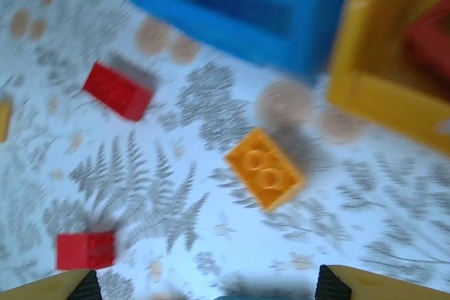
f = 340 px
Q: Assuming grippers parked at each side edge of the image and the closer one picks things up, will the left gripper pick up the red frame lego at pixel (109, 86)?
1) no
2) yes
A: 2) yes
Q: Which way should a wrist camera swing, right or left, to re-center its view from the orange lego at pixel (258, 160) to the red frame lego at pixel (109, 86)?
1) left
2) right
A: 1) left
